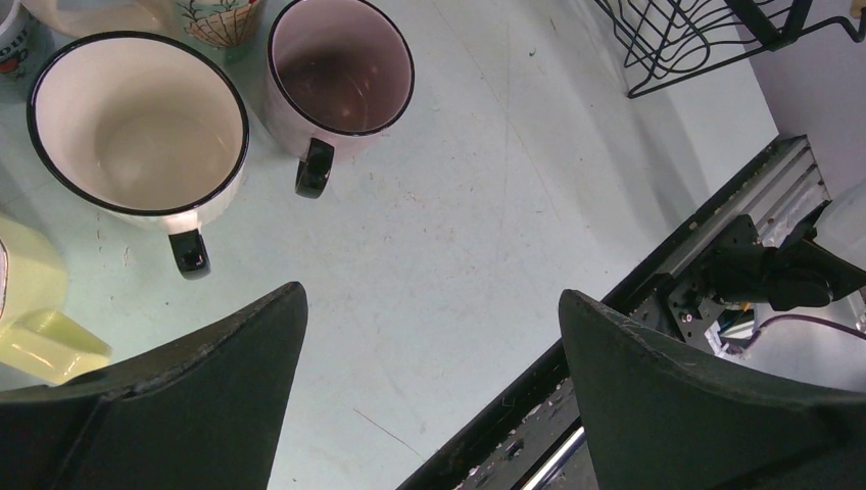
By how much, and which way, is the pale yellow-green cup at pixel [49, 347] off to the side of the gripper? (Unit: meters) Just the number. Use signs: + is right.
-0.159
